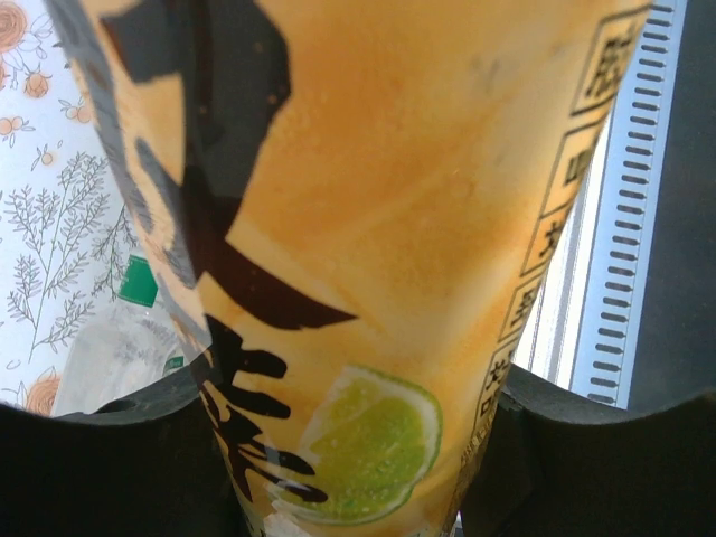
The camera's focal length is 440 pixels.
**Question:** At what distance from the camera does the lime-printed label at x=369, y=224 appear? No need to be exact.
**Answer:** 49 mm

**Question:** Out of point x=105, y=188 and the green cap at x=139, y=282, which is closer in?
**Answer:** The green cap at x=139, y=282

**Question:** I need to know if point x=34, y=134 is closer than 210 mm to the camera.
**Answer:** No

